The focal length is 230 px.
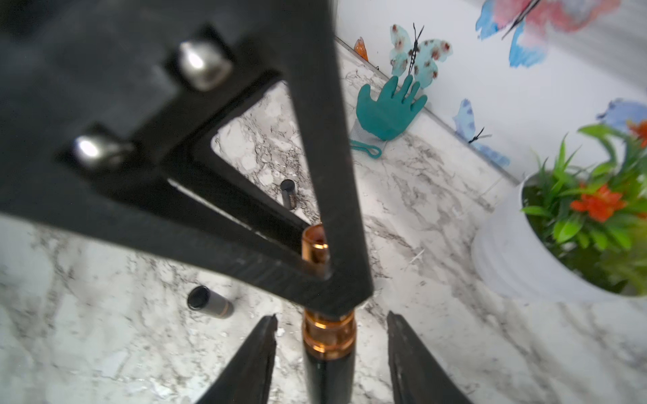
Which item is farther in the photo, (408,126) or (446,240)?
(408,126)

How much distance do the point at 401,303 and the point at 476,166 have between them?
0.28m

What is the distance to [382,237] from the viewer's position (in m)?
0.32

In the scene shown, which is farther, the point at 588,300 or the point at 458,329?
the point at 458,329

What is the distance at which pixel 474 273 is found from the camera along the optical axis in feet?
1.01

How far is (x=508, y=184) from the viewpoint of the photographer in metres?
0.39

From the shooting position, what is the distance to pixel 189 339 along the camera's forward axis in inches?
9.85

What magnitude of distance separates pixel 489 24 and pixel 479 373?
459 mm

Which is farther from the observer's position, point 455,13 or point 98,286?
point 455,13

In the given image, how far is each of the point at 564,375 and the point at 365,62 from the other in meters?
0.61

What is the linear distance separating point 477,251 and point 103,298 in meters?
0.46

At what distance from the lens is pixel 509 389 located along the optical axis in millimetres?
246

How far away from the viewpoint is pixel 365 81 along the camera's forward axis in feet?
1.65

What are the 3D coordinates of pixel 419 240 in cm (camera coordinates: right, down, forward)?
(13.8, 5.1, 32.5)

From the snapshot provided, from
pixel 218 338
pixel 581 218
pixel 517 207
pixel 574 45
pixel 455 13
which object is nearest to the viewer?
pixel 581 218

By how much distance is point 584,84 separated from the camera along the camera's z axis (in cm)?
30.0

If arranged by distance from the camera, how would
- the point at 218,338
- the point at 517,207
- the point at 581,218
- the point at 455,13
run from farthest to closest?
the point at 455,13, the point at 218,338, the point at 517,207, the point at 581,218

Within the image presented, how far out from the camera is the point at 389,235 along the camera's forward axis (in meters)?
0.33

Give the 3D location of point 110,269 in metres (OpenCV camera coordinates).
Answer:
(-0.261, 0.077, 0.280)

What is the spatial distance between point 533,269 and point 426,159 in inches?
8.95

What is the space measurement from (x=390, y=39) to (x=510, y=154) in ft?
1.10

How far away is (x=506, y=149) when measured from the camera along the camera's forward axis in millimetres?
411

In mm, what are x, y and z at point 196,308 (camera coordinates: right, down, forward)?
(-110, 86, 197)
